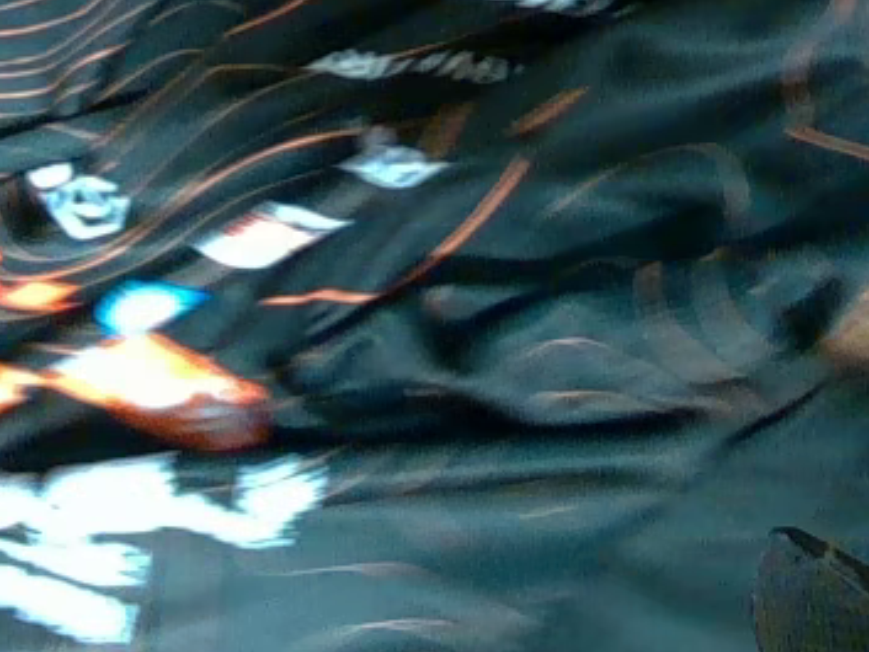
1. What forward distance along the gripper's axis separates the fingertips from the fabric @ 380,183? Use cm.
That'd be 14.1 centimetres.
